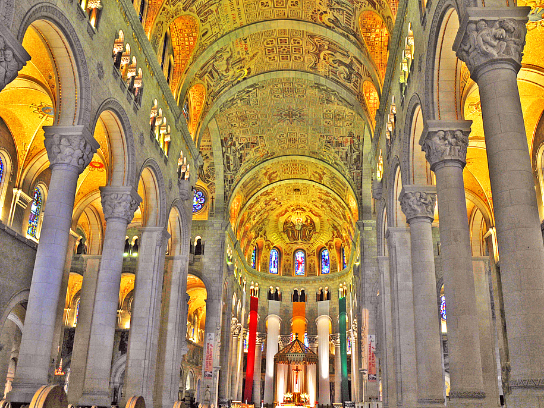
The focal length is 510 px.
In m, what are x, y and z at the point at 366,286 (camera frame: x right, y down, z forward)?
(5.52, 4.81, 29.97)

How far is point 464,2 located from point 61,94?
32.9 feet

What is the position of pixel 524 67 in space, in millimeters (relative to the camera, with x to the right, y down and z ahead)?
(8442, -4569, 17188)

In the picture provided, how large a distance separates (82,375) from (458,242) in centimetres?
1604

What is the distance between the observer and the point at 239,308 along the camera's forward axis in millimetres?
40817

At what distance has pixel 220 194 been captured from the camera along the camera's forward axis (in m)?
34.0

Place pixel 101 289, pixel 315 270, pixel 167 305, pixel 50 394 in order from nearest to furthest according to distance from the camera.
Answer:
pixel 50 394, pixel 101 289, pixel 167 305, pixel 315 270

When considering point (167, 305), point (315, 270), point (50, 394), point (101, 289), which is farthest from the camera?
point (315, 270)

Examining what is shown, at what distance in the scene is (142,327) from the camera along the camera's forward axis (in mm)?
18758

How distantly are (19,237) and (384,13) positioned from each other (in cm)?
1659

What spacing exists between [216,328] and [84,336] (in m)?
11.0

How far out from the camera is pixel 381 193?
23.2 m

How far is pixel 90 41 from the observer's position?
14064 mm

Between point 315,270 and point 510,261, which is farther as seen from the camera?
point 315,270

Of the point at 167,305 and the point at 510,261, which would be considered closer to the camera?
the point at 510,261

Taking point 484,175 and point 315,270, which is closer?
point 484,175

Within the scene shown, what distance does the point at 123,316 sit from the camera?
33.6 metres

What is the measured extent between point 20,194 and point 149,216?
568 cm

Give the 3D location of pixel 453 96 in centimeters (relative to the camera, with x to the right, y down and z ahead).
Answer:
(451, -268, 1277)

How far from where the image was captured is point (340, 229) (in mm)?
44021

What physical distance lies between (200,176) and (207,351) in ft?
37.9

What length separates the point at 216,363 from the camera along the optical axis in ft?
101

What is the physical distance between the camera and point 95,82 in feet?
47.2
